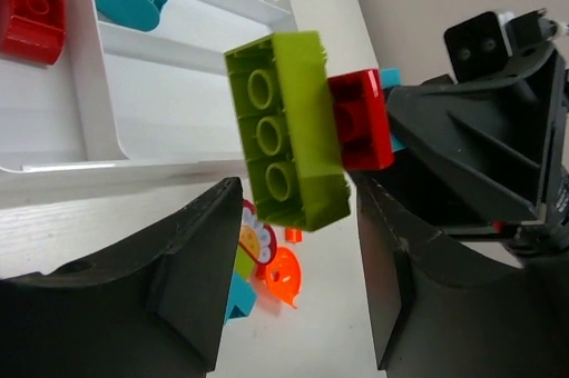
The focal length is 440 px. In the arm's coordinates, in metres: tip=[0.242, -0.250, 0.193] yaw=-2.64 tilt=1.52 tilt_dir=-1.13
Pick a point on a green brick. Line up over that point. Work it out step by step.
Green brick: at (286, 131)
Going straight down, the gripper lands at: (304, 186)
Offset right in the picture ≈ -0.016 m
Offset up in the picture ≈ 0.011 m
Picture right, in the arm's axes = (cos(yaw), sin(yaw)) = (cos(-2.64), sin(-2.64)) = (-0.877, -0.481)
Picture up, in the arm's axes = (-sin(yaw), cos(yaw)) = (0.481, -0.877)
Move = offset right × picture right + offset up × picture up = -0.016 × (-0.877, -0.481) + 0.011 × (0.481, -0.877) = (0.019, -0.002) m
Goal = tip + move = (0.242, -0.250) + (0.019, -0.002) = (0.261, -0.252) m
Distance to move = √(0.019² + (-0.002)²) = 0.019 m
Lined up before the move (within 0.02 m)? 0.019 < 0.02, so yes
